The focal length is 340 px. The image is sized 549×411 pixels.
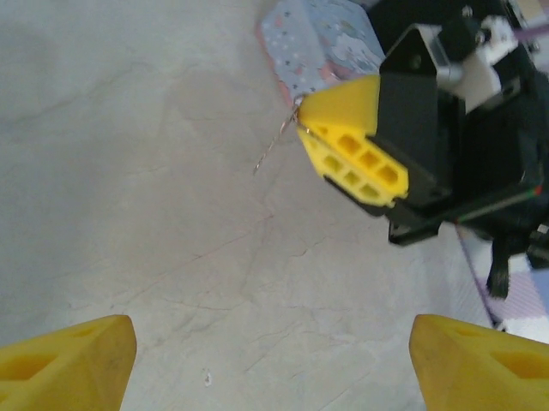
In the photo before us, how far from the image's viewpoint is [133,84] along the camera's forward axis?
287mm

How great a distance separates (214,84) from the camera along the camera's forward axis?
352 millimetres

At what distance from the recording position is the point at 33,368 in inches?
2.79

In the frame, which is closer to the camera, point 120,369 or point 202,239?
point 120,369

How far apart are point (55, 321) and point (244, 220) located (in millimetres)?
168

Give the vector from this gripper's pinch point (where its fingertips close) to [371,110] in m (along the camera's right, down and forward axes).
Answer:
(0.044, -0.078, 0.055)

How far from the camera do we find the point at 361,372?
355 millimetres

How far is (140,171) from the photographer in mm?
266

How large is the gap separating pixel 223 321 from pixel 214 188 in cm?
11.6

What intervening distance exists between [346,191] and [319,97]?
5.3cm

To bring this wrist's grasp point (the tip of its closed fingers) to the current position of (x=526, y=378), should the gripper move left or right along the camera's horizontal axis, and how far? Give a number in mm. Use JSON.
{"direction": "right", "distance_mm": 54}

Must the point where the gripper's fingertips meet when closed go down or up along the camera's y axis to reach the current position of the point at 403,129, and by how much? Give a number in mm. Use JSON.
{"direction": "up", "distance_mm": 69}

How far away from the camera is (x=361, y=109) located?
0.149 meters

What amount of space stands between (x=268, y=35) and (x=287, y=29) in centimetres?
3.1

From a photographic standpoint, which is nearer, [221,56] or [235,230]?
[235,230]

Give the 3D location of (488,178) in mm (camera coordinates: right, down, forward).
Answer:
(92, -12, 141)

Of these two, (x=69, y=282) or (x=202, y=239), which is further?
(x=202, y=239)

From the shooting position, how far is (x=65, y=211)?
0.726 ft

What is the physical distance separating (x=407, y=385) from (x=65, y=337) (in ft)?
1.408

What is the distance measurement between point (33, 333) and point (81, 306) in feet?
0.091

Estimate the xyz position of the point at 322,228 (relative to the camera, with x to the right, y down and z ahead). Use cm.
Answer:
(6.1, 2.5, 39.0)

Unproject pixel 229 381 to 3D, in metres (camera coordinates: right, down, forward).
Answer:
(-0.031, 0.135, 0.258)

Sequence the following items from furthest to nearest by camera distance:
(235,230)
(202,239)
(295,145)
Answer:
(295,145) > (235,230) > (202,239)

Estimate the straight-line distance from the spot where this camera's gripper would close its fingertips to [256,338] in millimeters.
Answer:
209

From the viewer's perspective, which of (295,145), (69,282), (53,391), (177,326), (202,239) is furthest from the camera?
(295,145)

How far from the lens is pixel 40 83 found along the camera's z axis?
0.238 m

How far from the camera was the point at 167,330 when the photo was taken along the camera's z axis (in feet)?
0.788
